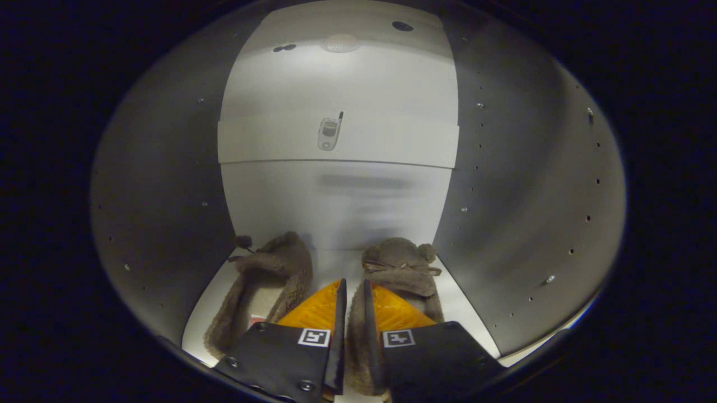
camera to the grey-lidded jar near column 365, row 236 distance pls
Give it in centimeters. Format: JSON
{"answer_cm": null}
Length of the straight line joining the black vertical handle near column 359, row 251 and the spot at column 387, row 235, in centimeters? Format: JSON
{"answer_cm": null}
So how far away from us is the spot at column 383, row 130 in this picture, in centimeters? Format: JSON
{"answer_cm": 21.9}
